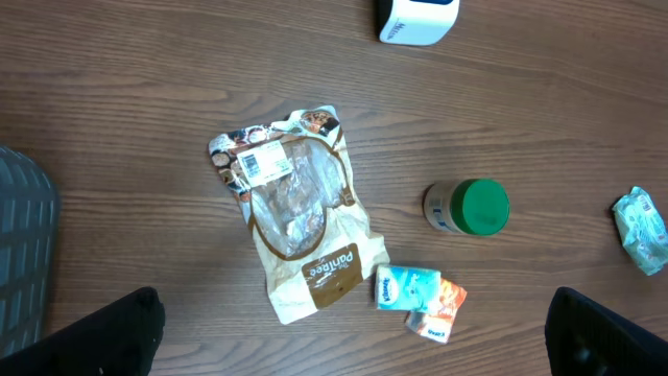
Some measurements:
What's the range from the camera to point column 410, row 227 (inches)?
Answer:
17.7 inches
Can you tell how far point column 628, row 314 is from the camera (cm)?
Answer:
55.6 centimeters
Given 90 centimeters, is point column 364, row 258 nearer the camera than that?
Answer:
Yes
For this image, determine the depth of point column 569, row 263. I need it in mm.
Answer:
524 millimeters
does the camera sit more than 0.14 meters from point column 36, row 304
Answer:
Yes
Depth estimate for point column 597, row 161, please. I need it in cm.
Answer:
54.9 centimeters
